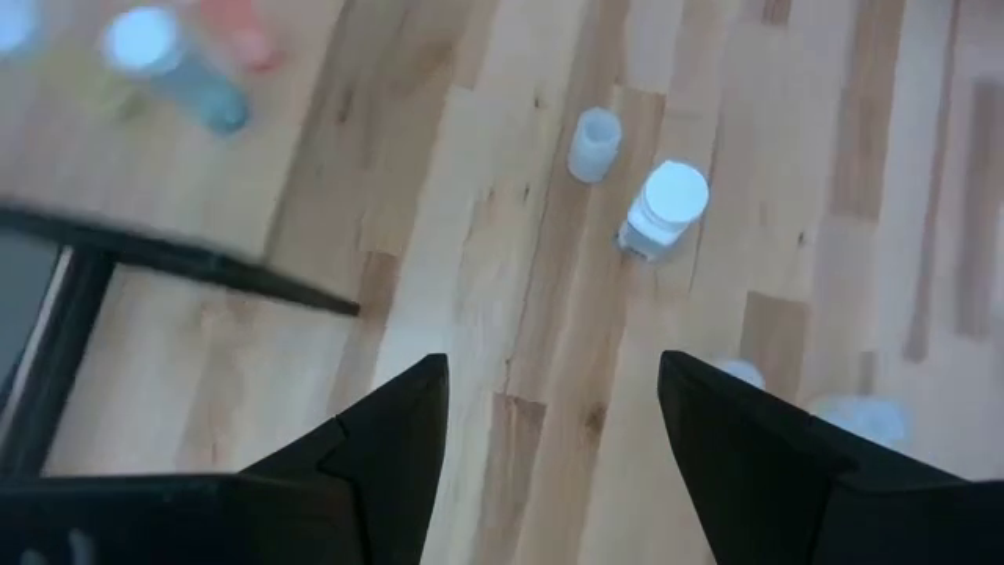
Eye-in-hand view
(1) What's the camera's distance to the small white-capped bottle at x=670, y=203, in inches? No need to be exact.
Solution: 12
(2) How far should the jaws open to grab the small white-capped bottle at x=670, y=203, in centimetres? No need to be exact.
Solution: 3
